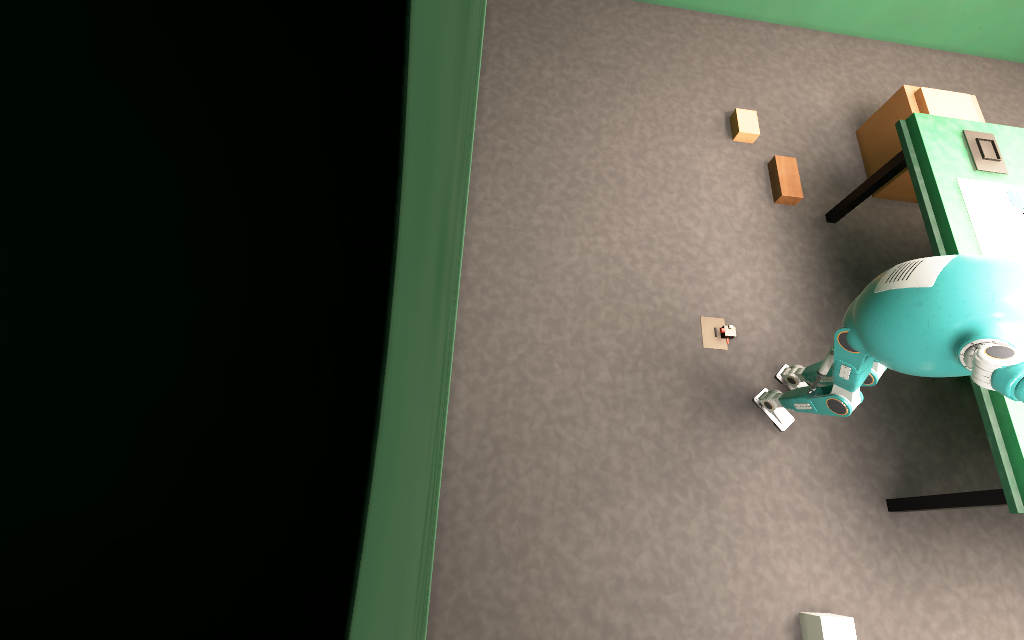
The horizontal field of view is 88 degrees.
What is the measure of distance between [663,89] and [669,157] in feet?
1.708

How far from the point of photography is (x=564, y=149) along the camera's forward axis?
300.0cm

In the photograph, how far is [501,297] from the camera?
2.600 m

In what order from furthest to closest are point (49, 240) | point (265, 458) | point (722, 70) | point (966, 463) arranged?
point (722, 70)
point (966, 463)
point (265, 458)
point (49, 240)

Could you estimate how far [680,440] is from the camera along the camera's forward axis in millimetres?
2444

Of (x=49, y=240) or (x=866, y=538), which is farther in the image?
(x=866, y=538)

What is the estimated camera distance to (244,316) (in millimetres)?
133

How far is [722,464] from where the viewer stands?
95.54 inches

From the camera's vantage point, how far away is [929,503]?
2242 millimetres

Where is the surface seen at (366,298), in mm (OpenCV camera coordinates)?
(-83, -12, 305)

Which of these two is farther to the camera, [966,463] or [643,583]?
[966,463]

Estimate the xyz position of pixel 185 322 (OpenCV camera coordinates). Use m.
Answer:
(-0.064, 0.000, 0.104)

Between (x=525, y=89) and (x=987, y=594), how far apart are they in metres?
3.361

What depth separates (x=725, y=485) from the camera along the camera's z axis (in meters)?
2.392

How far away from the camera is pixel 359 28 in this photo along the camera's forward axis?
22.6cm

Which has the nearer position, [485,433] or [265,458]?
[265,458]

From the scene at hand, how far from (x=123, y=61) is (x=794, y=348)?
3.027 meters

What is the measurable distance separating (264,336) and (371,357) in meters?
0.199

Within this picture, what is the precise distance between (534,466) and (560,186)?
149.1cm

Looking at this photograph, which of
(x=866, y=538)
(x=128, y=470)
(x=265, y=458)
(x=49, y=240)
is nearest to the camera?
(x=49, y=240)

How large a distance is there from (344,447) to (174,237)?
203 mm

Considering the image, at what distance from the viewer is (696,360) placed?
260.9cm

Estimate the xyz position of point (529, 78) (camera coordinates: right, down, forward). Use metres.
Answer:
(0.104, -1.435, 3.170)
